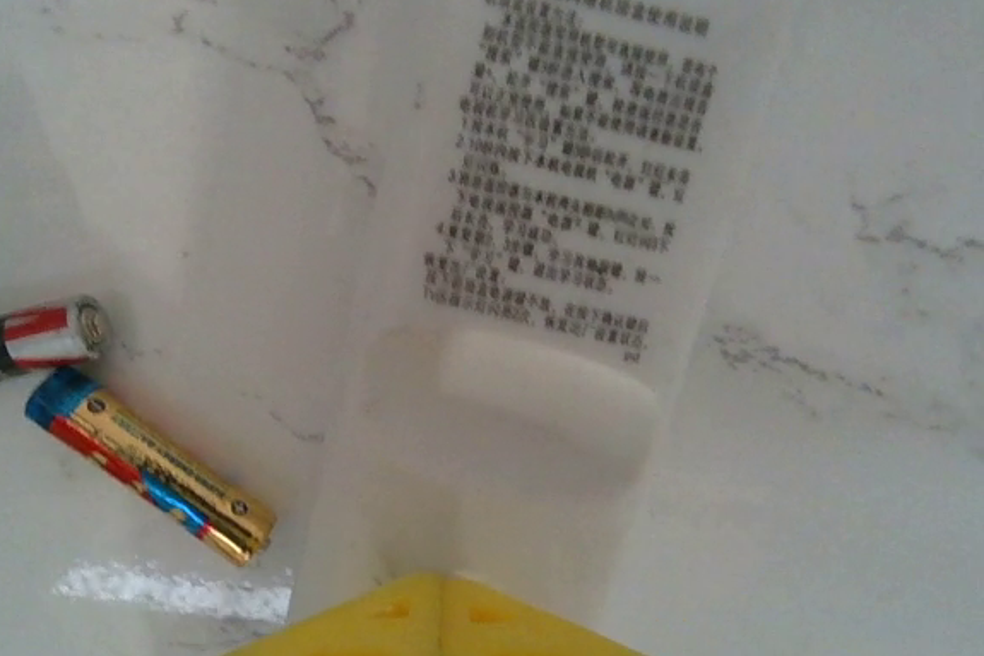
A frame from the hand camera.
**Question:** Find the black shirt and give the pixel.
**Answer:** Not in the image.

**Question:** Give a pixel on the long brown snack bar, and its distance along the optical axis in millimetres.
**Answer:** Can't see any long brown snack bar.

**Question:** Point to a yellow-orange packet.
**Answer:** No yellow-orange packet visible.

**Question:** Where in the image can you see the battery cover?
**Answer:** <548, 386>

